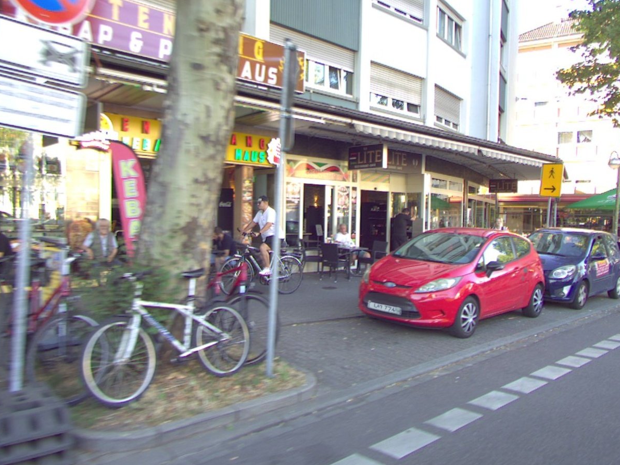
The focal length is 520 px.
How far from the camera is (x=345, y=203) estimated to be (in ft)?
47.3

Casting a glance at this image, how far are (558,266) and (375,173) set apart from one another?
22.9 ft

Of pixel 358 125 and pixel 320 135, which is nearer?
pixel 358 125

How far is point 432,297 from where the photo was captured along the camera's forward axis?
6940mm

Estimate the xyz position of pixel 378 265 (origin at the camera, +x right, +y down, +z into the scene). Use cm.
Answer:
(101, 48, 778)

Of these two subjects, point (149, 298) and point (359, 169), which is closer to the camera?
point (149, 298)

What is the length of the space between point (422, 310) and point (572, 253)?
502cm

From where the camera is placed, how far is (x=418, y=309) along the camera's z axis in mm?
7090

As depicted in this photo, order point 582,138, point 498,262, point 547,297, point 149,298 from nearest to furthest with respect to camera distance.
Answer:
point 149,298 < point 498,262 < point 547,297 < point 582,138

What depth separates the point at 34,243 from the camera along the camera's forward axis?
8.67 metres

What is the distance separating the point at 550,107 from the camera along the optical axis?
3940cm

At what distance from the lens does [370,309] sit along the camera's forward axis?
24.5 feet

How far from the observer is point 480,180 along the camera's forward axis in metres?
22.3

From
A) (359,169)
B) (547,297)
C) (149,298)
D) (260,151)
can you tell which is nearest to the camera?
(149,298)

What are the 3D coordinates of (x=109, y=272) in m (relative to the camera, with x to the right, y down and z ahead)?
(-1.63, 0.31, 4.12)

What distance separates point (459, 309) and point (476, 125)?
1409cm

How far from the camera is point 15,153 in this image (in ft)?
28.1

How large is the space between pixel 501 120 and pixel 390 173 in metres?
8.05

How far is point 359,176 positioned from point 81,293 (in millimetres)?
12279

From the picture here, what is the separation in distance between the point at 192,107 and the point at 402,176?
43.8 feet

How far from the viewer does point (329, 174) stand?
13642 mm

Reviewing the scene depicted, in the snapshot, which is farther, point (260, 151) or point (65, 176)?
point (260, 151)

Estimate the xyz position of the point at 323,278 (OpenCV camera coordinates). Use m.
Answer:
(0.30, 1.01, 11.79)
